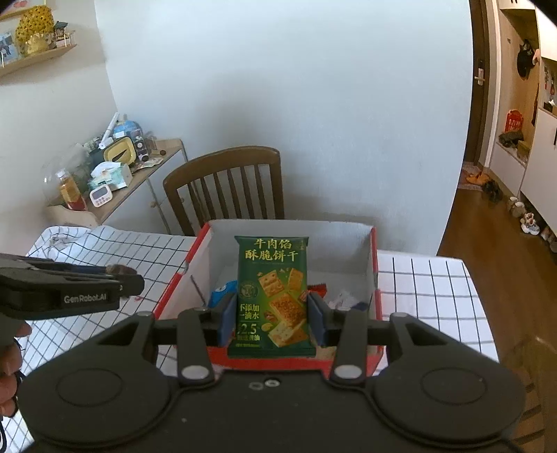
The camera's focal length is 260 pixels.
Query: How far is it from the tall green cracker bag at (273, 293) over to the red box at (375, 265)? Roughly is fine. Spell it out.
Result: two hundred twenty-eight millimetres
Query: Depth difference? the red box at (375, 265) vs. the surface at (258, 399). Roughly is fine. Spell it out.
Result: two hundred seventy-eight millimetres
Query: From where this photo was taken, how far away is the tall green cracker bag at (273, 293)? Roughly is fine. Spell it out.
Result: one hundred forty-three millimetres
Query: is the camera less than 800 millimetres away from the surface at (57, 321)
Reply YES or NO.
Result: YES
Query: I need to know if the surface at (204, 31) is closer than 400 millimetres to the camera. Reply YES or NO.
Result: NO
Query: Depth reading at the surface at (300, 292)? Roughly is fine. Spell it out.
Result: one hundred forty-four millimetres
